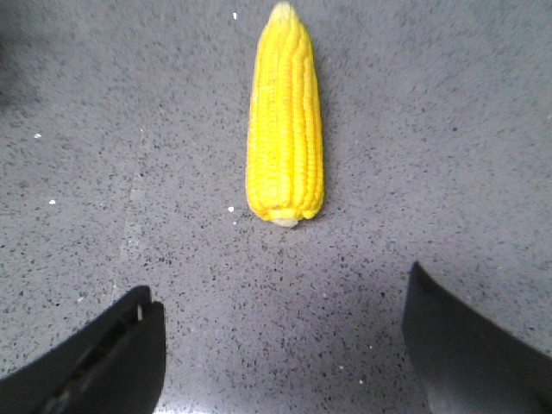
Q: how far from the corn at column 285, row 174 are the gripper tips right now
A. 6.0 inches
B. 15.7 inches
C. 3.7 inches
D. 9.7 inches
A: A
